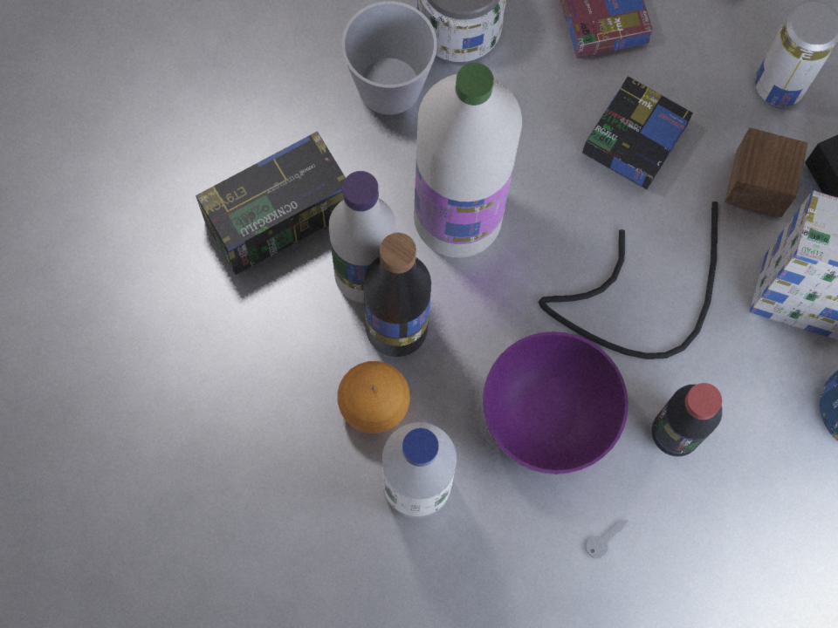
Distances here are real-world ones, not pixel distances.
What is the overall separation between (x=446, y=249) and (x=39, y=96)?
44.3cm

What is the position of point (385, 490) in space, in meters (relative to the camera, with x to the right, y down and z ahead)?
(-0.031, 0.161, 1.367)

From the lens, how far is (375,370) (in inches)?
54.41

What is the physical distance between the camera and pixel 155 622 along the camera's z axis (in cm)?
137.1

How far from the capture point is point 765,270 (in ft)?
4.748

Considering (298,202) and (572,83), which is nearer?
(298,202)

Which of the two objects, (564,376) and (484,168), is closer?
(484,168)

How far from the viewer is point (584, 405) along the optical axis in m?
1.430

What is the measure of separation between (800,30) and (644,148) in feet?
0.609

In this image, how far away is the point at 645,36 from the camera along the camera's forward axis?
152.7cm

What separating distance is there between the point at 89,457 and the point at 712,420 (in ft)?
1.895

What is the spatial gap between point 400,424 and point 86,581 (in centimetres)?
32.4

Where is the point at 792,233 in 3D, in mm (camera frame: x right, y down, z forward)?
(337, -73, 1354)

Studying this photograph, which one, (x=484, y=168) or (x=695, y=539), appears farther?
(x=695, y=539)

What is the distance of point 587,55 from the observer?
1538 millimetres

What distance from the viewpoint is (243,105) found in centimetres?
151.8

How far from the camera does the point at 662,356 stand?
1.445 metres
